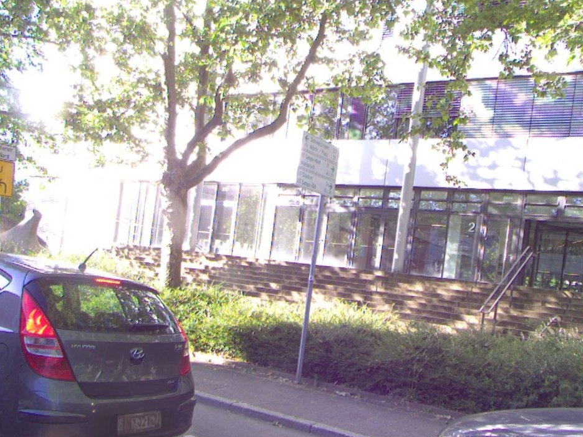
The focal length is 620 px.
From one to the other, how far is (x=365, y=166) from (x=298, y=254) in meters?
4.40

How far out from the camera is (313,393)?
8536 millimetres

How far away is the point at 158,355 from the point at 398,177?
758 inches

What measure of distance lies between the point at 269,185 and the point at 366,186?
16.3ft

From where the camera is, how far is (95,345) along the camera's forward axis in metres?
4.08

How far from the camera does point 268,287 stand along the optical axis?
18483 millimetres

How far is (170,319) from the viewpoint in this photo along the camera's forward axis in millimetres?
4973

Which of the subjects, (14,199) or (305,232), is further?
(305,232)

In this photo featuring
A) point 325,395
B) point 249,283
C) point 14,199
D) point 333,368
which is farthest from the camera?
point 249,283

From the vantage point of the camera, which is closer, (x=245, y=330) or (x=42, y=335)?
(x=42, y=335)

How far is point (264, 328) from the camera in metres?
10.2

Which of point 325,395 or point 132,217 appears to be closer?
point 325,395

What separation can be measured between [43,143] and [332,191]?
1446 cm

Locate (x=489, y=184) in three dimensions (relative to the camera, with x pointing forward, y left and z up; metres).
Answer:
(21.12, -6.76, 1.11)

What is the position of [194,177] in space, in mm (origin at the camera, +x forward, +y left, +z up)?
(12058, 1871, 747)

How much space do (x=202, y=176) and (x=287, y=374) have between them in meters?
4.43

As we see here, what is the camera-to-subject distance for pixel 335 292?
17.5 metres

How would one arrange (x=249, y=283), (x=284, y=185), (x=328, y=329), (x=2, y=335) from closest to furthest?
(x=2, y=335) → (x=328, y=329) → (x=249, y=283) → (x=284, y=185)

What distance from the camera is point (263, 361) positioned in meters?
9.81

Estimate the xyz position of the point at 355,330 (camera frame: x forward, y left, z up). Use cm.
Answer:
(969, -102, -173)

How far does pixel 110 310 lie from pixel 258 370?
18.4 ft

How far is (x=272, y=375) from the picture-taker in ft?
30.9

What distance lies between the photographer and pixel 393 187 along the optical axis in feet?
75.4
